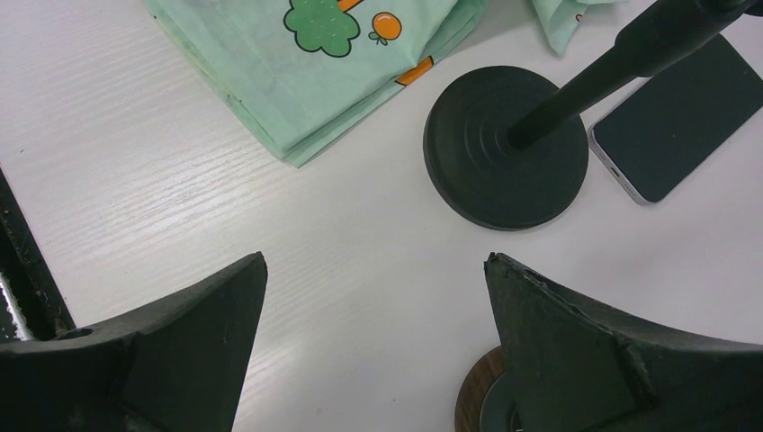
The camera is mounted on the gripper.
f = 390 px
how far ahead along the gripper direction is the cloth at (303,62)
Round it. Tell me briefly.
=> The cloth at (303,62): 15 centimetres.
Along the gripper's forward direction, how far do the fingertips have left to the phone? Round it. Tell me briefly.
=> Close to 16 centimetres.
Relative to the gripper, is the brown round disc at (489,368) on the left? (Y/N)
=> N.
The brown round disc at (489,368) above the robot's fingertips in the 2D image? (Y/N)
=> N.
